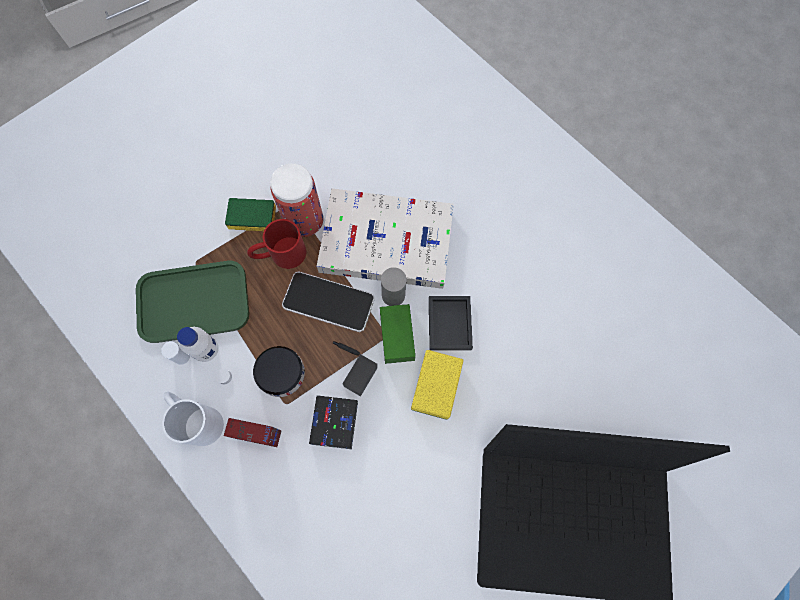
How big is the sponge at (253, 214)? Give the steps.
Real size ≈ 9.1 cm
Edge pixels: (226, 213), (274, 216)
Apparent size = √((274 − 226)² + (216 − 213)²) = 48 px
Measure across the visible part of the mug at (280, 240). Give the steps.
Real size ≈ 7.9 cm
Edge pixels: (274, 260), (287, 220)
Apparent size = √((287 − 274)² + (260 − 220)²) = 42 px
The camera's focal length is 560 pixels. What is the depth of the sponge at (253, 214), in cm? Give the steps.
Depth = focal length × real size / apparent size = 560 × 9.1 / 48 = 106.2 cm
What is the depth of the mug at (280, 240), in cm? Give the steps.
Depth = focal length × real size / apparent size = 560 × 7.9 / 42 = 105.3 cm
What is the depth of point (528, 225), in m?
1.083
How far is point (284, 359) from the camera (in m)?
0.958
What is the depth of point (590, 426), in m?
0.969
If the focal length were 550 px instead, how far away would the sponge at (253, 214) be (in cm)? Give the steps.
Depth = focal length × real size / apparent size = 550 × 9.1 / 48 = 104.3 cm
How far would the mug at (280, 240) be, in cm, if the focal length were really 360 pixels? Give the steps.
Depth = focal length × real size / apparent size = 360 × 7.9 / 42 = 67.7 cm
